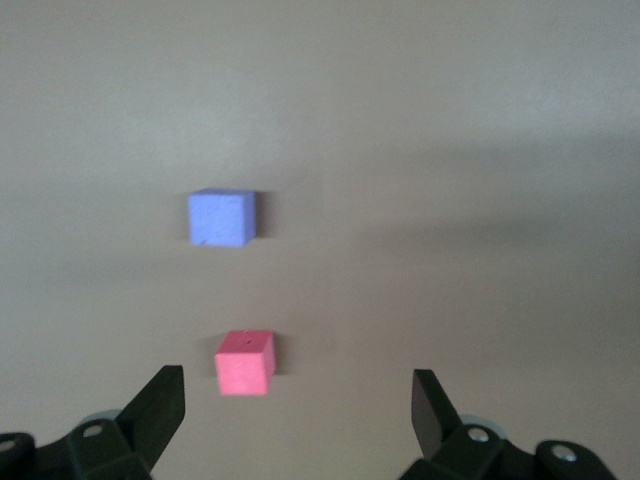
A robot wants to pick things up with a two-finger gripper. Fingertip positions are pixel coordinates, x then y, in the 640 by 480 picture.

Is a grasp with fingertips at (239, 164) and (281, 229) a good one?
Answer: No

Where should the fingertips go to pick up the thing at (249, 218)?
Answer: [[218, 250], [222, 179]]

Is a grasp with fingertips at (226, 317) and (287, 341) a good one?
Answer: No

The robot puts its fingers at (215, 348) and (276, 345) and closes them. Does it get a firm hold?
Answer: Yes

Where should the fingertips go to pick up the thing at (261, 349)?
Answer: [[217, 344], [278, 365]]

